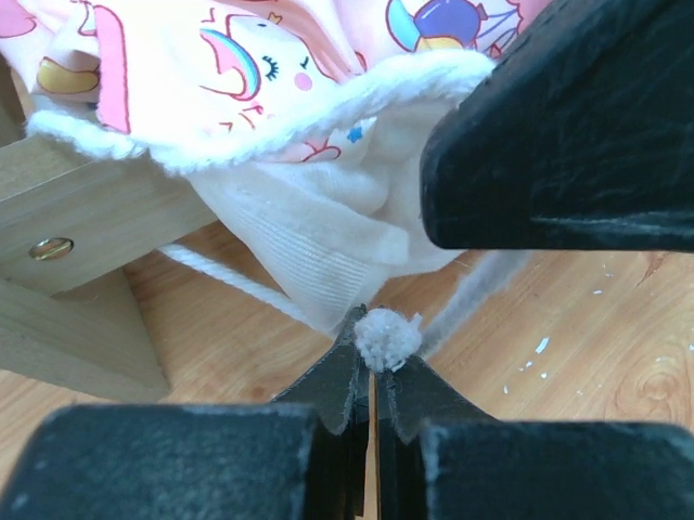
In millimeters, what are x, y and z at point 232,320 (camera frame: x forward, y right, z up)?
(216, -52, -27)

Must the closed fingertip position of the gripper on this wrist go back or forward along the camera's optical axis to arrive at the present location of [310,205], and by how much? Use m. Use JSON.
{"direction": "back", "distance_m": 0.039}

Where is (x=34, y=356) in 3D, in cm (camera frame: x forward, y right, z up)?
(13.0, -8.3, -2.6)

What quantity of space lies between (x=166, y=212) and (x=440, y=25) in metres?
0.09

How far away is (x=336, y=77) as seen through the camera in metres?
0.10

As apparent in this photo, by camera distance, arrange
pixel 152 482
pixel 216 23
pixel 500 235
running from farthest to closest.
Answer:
pixel 216 23 → pixel 500 235 → pixel 152 482

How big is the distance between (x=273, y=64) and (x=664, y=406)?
0.652ft

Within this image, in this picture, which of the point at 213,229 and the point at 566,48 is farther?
the point at 213,229

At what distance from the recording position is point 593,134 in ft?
0.15

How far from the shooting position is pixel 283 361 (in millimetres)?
206

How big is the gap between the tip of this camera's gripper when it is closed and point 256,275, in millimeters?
90

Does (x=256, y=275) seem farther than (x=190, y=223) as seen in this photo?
Yes

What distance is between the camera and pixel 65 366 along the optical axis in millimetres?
142

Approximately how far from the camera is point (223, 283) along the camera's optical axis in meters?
0.22

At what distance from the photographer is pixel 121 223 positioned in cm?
13.1

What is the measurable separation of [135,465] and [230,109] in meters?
0.08

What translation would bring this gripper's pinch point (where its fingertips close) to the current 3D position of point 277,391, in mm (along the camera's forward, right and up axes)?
(52, -38, -37)

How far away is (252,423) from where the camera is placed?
0.03 m

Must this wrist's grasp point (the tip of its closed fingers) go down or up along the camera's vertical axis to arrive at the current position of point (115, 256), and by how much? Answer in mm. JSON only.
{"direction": "up", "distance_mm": 20}

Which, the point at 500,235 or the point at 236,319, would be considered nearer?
the point at 500,235

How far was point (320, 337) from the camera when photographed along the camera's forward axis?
209 millimetres

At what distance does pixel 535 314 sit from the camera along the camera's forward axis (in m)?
0.21

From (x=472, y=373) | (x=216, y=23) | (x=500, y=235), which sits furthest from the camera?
(x=472, y=373)

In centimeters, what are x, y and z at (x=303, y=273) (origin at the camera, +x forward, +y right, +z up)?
(12.5, -1.1, -0.4)

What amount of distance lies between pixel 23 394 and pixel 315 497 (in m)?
0.23

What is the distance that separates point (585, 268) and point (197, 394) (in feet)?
0.60
